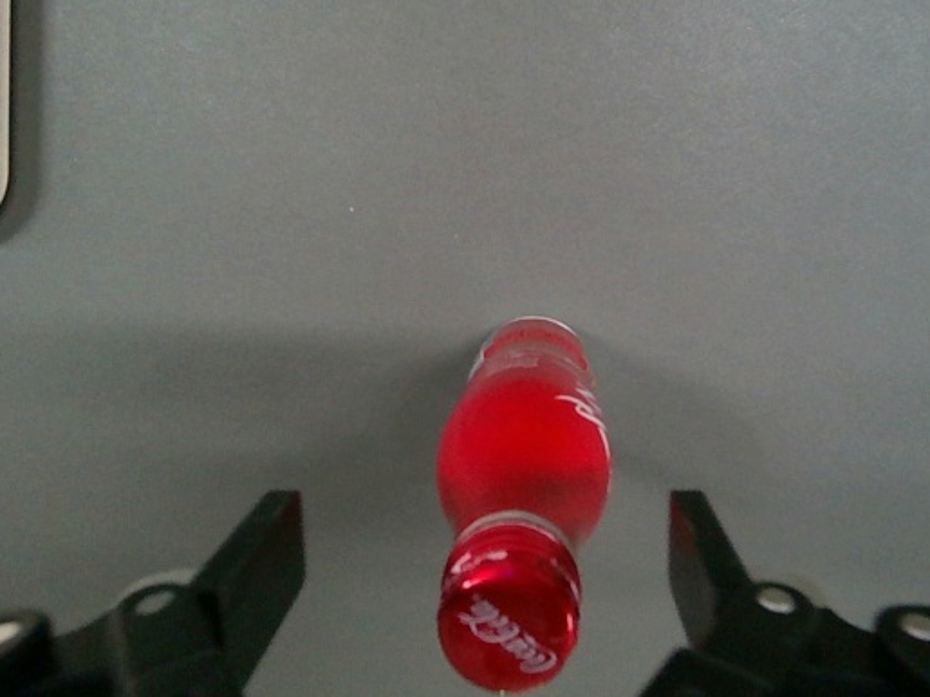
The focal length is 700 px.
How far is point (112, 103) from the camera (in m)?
0.30
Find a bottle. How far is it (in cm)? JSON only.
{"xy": [522, 463], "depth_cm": 17.5}
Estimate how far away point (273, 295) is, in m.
0.31
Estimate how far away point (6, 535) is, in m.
0.33
